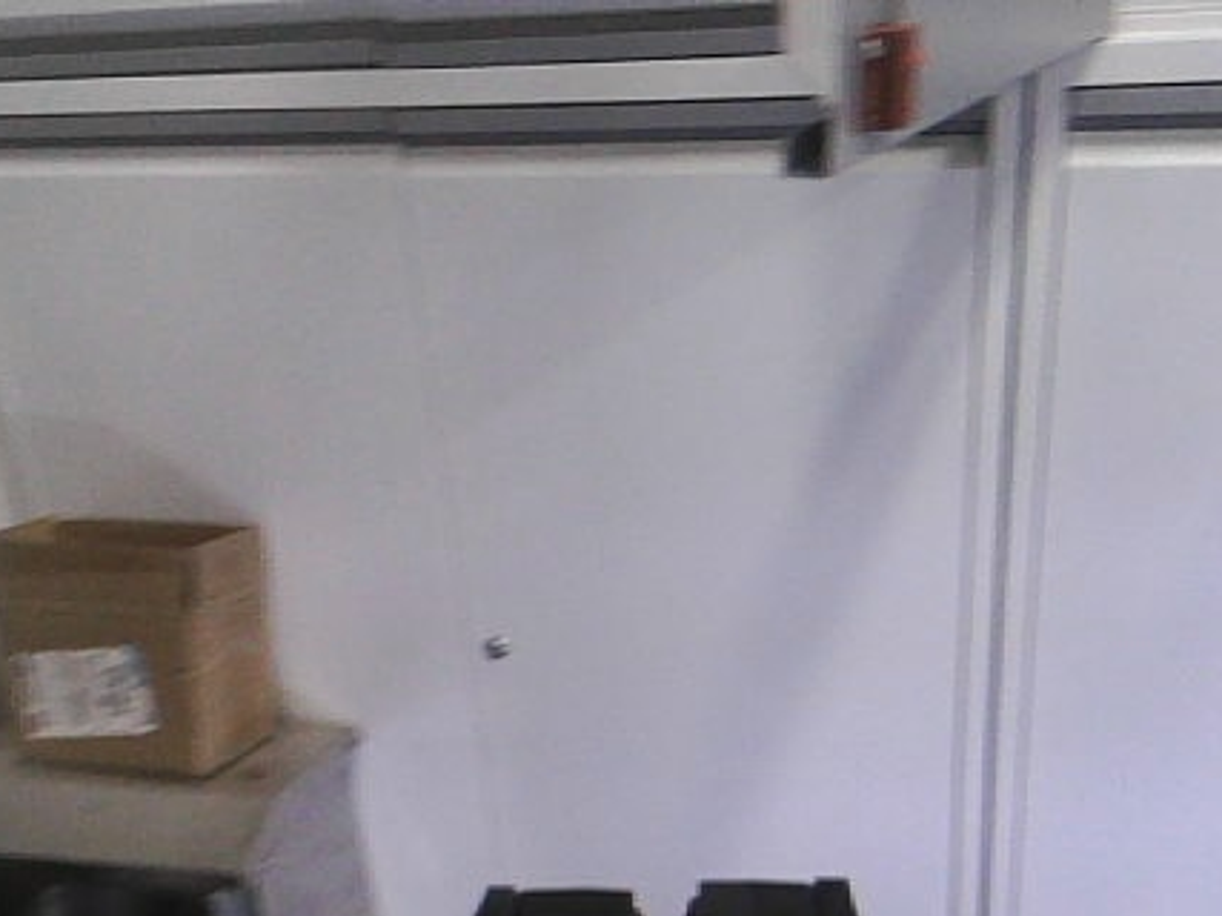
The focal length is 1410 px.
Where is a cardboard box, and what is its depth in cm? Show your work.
Pixel: (138, 665)
Endpoints: (1, 646), (270, 646)
Apparent span = 270 - 1 = 269 px
Real span ~ 24.4 cm
Depth = focal length * real span / apparent span = 1410 * 24.4 / 269 = 127.9 cm
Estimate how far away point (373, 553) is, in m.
1.315
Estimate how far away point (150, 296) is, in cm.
127.5
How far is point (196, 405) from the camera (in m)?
1.313
